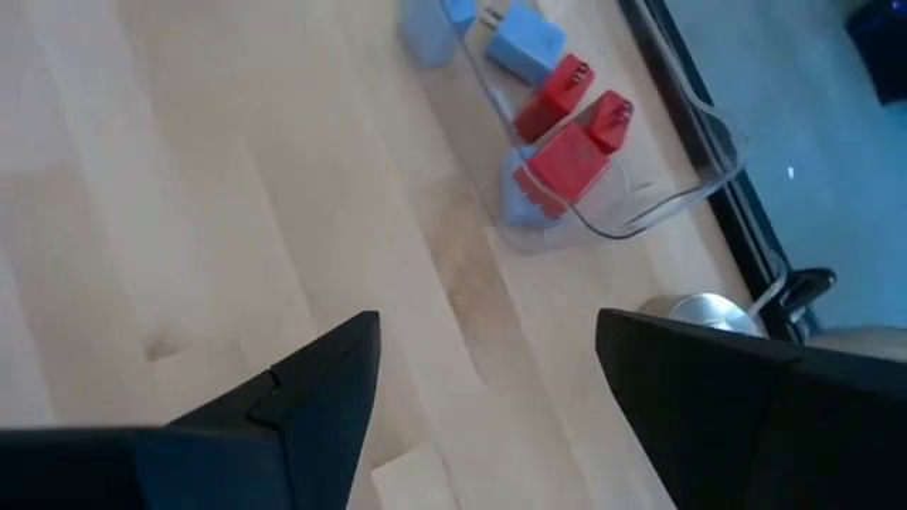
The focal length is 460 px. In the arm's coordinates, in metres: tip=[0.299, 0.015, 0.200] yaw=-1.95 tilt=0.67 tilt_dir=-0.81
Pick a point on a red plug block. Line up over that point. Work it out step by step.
Red plug block: at (569, 163)
Going straight down, the gripper lands at: (368, 351)
Error right in the image ≈ 0.128 m
Error up in the image ≈ 0.130 m
Image right, in the arm's axes = (cos(yaw), sin(yaw)) = (cos(-1.95), sin(-1.95)) = (-0.370, -0.929)
Image up, in the arm's axes = (-sin(yaw), cos(yaw)) = (0.929, -0.370)
Move = error right * image right + error up * image up = 0.128 * (-0.370, -0.929) + 0.130 * (0.929, -0.370) = (0.073, -0.167) m
Target = tip + move = (0.299, 0.015) + (0.073, -0.167) = (0.372, -0.152) m
Length of the move = sqrt(0.073^2 + (-0.167)^2) = 0.182 m
Lined up before the move (within 0.02 m)? 0.182 >= 0.02, so no
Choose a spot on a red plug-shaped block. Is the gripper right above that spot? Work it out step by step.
Red plug-shaped block: at (556, 99)
Going straight down, the gripper lands at: (368, 351)
Error right in the image ≈ 0.123 m
Error up in the image ≈ 0.180 m
Image right, in the arm's axes = (cos(yaw), sin(yaw)) = (cos(-1.95), sin(-1.95)) = (-0.370, -0.929)
Image up, in the arm's axes = (-sin(yaw), cos(yaw)) = (0.929, -0.370)
Move = error right * image right + error up * image up = 0.123 * (-0.370, -0.929) + 0.180 * (0.929, -0.370) = (0.122, -0.181) m
Target = tip + move = (0.299, 0.015) + (0.122, -0.181) = (0.421, -0.166) m
Length of the move = sqrt(0.122^2 + (-0.181)^2) = 0.218 m
Lined up (within 0.02 m)? 0.218 >= 0.02, so no
